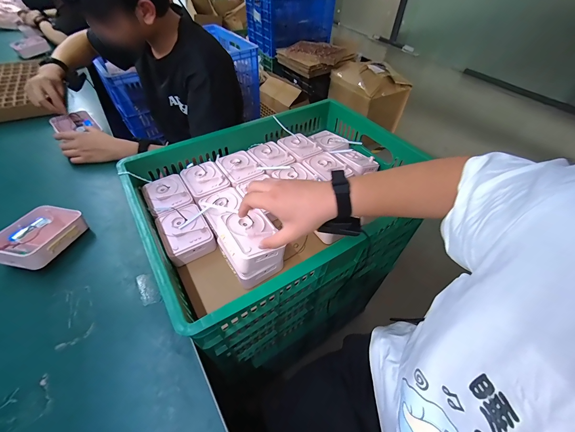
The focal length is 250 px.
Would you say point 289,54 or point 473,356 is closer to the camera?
point 473,356

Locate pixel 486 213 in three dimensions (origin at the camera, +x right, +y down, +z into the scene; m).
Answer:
(0.219, -0.003, 0.281)

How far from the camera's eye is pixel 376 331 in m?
0.53

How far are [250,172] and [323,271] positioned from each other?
32.3cm

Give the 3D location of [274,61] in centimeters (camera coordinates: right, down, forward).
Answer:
(-10.4, -125.1, 206.9)

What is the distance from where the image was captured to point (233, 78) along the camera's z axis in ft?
2.58

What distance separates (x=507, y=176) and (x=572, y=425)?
23.9cm

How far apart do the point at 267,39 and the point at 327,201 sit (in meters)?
2.15

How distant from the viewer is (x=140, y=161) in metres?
0.61

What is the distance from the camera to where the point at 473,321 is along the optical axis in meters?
0.25

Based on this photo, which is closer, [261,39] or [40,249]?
[40,249]

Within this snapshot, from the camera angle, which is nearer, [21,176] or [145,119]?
[21,176]

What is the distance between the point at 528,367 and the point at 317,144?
26.93 inches

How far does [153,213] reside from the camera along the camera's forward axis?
0.58 m

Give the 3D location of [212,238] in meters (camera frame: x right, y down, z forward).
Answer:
(-0.161, 0.047, 0.543)

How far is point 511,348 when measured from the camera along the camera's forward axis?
211 mm

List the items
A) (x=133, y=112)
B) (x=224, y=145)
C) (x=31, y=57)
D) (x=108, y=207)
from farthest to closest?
(x=31, y=57)
(x=133, y=112)
(x=224, y=145)
(x=108, y=207)

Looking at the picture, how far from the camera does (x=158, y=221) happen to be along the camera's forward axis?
1.844ft

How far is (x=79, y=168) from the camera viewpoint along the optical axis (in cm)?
68.3

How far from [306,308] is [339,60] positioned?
6.128 ft

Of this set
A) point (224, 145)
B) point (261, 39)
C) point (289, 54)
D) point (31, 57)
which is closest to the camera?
point (224, 145)

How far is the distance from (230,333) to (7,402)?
11.81 inches

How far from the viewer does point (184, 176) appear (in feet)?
2.18
